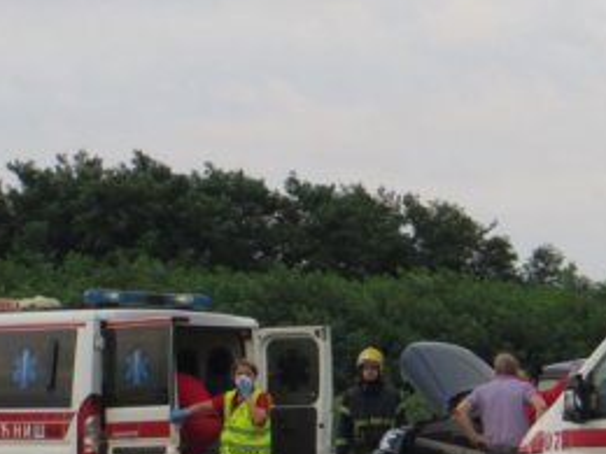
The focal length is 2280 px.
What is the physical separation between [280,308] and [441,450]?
102ft

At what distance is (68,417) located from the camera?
2006cm

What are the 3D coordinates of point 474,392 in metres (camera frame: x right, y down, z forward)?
(1.40, 1.35, 18.60)

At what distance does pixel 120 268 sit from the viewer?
53991mm

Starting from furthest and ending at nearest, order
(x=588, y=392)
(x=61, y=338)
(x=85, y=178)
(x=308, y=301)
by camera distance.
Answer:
(x=85, y=178) > (x=308, y=301) > (x=61, y=338) > (x=588, y=392)

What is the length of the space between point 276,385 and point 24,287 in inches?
1261

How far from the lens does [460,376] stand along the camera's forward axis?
20.9 m

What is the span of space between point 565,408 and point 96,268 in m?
41.4

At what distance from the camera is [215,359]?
2104cm

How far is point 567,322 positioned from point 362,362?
3419 cm

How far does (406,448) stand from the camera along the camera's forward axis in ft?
63.1

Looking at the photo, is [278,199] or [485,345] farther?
[278,199]

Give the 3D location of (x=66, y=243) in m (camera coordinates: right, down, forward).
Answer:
(-7.72, 0.54, 75.04)

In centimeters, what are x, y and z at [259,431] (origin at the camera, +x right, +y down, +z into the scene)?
(-37, 174, 1936)

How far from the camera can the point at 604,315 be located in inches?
2160

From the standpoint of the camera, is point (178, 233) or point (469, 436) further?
point (178, 233)

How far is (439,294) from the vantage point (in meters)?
55.2

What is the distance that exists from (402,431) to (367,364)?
6.18ft

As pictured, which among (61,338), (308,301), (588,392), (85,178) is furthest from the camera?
(85,178)

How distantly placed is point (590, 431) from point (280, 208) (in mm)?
63805

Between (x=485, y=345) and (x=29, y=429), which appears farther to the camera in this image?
(x=485, y=345)

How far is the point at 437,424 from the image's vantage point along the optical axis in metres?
19.2

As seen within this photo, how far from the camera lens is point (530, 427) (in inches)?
711
